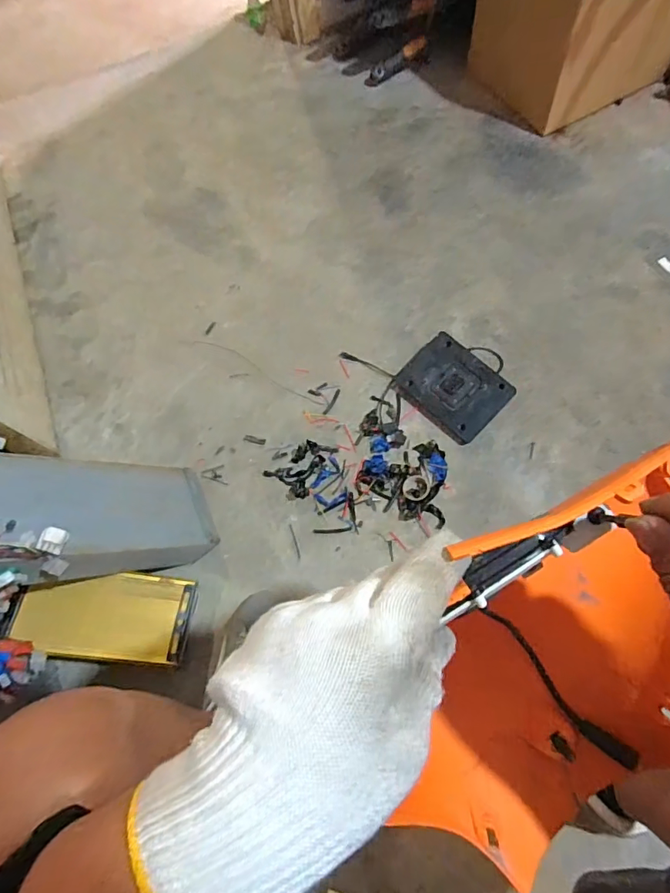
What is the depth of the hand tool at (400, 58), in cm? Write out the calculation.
Edges: (365, 85), (428, 43)
True size across the view: about 17.9 cm
Size in the image = sqrt((428 - 365)^2 + (85 - 43)^2) = 76 px
Focal length: about 490 px
Depth = focal length * true size / size in the image = 490 * 17.9 / 76 = 115.4 cm
